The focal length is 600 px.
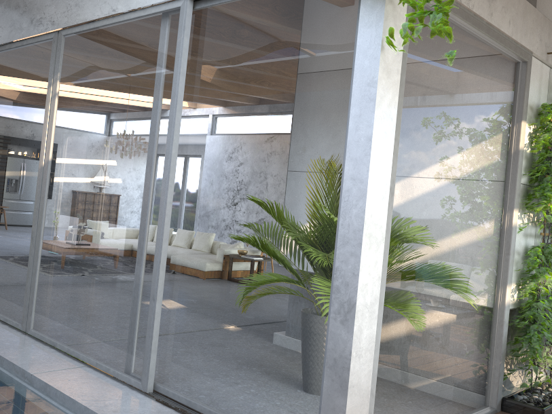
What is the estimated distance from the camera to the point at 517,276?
466 cm

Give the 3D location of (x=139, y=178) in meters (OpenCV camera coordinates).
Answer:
(-0.99, -0.21, 4.33)

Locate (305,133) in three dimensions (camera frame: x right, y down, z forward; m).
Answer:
(0.17, -0.42, 3.43)

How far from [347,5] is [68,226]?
298 cm

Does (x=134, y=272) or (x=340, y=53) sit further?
(x=134, y=272)

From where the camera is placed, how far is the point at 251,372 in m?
3.59

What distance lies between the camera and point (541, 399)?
461 cm

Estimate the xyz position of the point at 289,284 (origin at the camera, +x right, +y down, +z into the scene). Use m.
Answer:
(0.08, 0.44, 3.44)

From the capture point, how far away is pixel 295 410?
3.35 m

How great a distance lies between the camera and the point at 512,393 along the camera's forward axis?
4.70 metres

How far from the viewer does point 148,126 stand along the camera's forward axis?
4298 millimetres

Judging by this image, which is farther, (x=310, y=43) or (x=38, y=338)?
(x=38, y=338)

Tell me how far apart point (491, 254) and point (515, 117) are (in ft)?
3.37

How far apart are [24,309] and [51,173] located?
1.25 meters

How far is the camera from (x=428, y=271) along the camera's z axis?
367 centimetres

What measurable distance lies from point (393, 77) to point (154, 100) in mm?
1877

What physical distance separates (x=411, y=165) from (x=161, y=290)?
1.87 meters

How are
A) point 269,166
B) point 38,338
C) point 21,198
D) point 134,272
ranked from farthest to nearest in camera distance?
1. point 21,198
2. point 38,338
3. point 134,272
4. point 269,166

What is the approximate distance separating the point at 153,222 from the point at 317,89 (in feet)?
5.08

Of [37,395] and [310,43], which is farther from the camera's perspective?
[37,395]

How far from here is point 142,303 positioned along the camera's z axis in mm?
4207

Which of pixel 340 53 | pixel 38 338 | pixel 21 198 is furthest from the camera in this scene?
pixel 21 198

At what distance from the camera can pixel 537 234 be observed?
492cm
